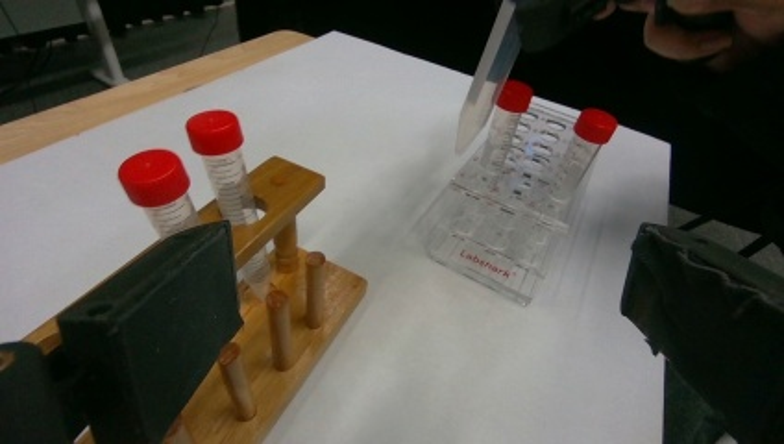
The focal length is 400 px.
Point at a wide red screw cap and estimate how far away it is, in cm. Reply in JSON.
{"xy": [598, 124], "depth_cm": 21.9}
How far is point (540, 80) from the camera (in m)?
0.927
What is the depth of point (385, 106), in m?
0.469
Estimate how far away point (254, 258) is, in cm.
21.1
